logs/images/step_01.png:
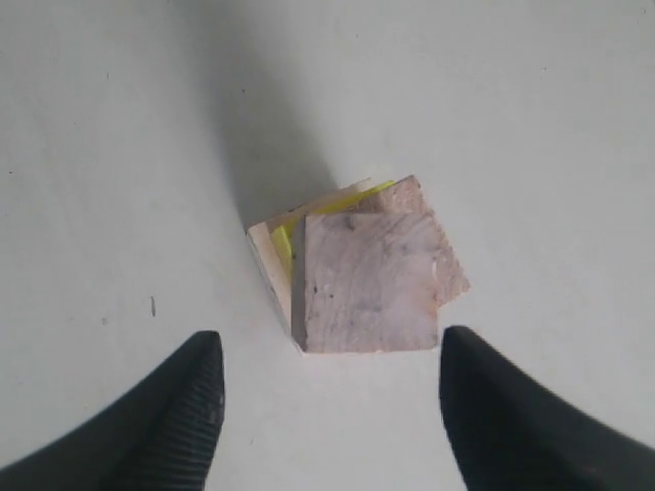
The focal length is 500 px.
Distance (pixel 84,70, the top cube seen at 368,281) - 30.9 centimeters
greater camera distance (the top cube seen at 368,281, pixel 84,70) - Pixel 84,70
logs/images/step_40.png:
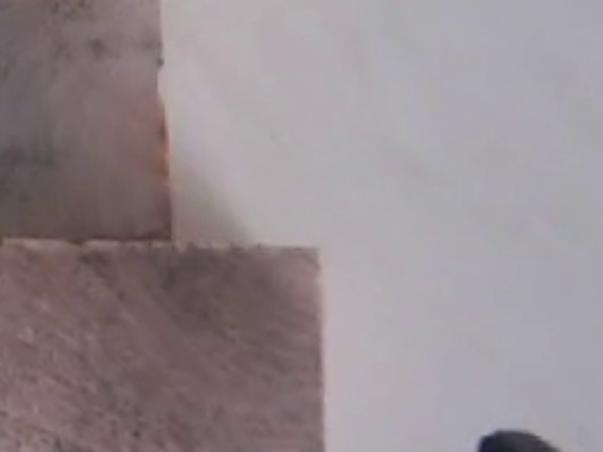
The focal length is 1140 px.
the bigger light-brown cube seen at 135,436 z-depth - 14.4 centimeters
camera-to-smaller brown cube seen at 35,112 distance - 16.0 centimeters
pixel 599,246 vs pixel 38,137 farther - Pixel 599,246
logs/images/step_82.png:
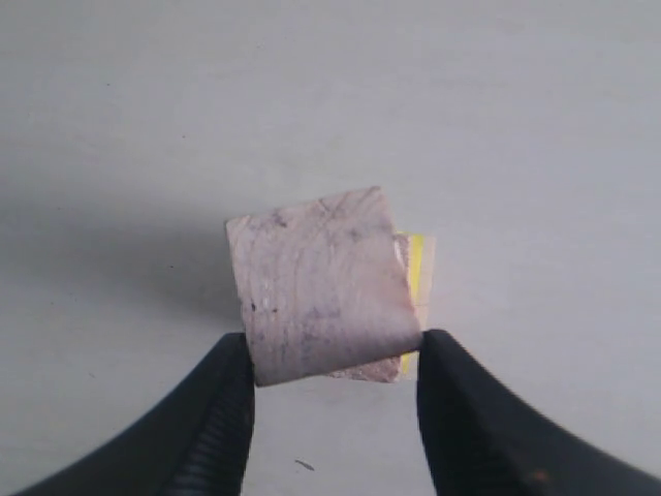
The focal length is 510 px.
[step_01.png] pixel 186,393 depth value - 9.2 centimeters
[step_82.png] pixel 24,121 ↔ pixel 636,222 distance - 45.7 centimeters
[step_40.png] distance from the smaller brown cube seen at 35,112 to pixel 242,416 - 5.2 centimeters
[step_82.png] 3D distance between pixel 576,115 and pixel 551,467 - 34.3 centimeters
